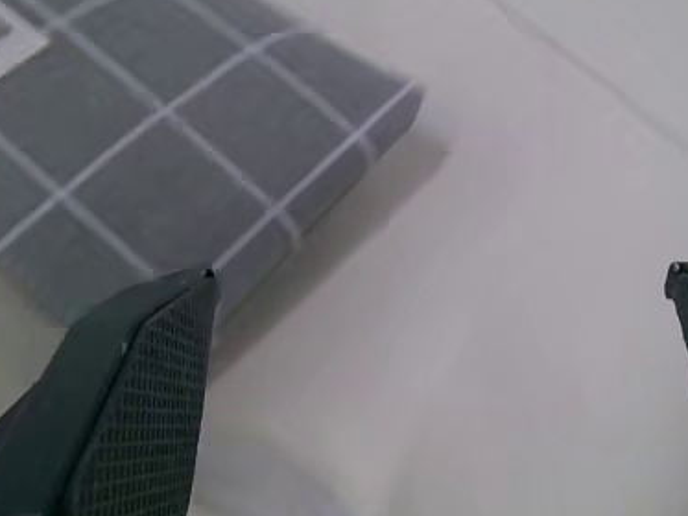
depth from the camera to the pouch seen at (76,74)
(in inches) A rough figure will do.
Looks like 8 inches.
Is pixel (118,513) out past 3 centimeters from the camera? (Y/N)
Y
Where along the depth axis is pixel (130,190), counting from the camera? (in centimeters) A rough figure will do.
Pixel (130,190) sits about 18 centimeters away.
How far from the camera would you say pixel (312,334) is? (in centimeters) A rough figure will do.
Approximately 20 centimeters.
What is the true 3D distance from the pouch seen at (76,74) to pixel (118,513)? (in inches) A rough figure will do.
Around 6 inches.
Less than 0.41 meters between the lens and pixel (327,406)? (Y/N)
Y
